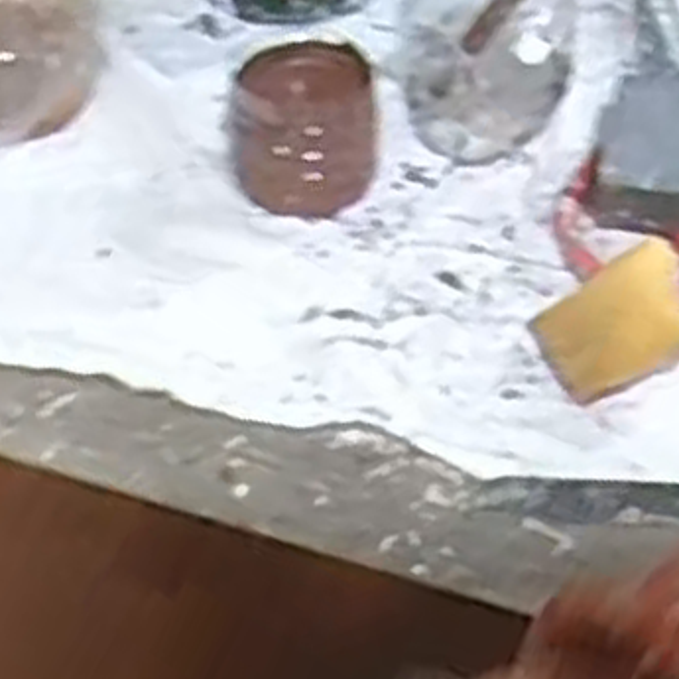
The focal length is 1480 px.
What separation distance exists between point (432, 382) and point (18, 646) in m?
0.20

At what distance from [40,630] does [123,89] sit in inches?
12.64

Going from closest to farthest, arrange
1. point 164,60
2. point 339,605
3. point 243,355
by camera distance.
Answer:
point 339,605
point 243,355
point 164,60

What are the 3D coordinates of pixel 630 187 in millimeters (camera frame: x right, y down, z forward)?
(118, -62, 612)

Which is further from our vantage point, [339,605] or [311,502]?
[311,502]

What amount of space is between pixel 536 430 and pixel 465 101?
0.568 feet

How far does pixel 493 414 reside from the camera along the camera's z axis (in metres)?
0.57

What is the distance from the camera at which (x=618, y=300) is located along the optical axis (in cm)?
56.5

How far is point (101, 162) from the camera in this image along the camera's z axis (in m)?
0.66

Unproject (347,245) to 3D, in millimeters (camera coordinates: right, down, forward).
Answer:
(3, -40, 627)

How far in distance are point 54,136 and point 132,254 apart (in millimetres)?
81

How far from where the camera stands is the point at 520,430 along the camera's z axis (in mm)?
561

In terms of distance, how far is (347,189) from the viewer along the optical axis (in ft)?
2.10

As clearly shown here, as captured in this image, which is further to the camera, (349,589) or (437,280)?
(437,280)

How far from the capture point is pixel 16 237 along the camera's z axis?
633mm

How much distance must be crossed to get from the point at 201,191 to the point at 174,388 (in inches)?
4.52

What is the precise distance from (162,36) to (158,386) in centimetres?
23.7

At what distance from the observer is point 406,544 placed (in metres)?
0.52

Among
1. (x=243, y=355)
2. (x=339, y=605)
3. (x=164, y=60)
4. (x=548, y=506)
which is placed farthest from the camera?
(x=164, y=60)

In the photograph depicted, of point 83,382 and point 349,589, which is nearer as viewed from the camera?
point 349,589

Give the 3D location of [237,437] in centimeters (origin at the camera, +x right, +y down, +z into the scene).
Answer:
(-3.8, 3.7, 55.0)

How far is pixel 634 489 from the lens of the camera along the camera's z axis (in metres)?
0.54

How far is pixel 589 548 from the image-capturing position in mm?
521
